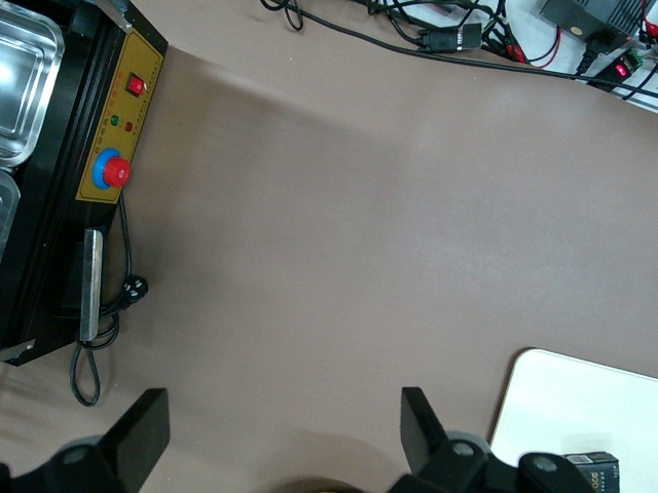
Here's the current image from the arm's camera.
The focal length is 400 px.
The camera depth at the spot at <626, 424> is 60.5 cm.
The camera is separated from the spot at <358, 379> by 59.5 cm.
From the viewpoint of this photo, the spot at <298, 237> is 57.7 cm away.
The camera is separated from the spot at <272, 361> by 59.0 cm.
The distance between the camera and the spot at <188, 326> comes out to 58.2 cm.
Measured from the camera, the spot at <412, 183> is 57.5 cm away.
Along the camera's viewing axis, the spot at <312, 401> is 59.6 cm out.
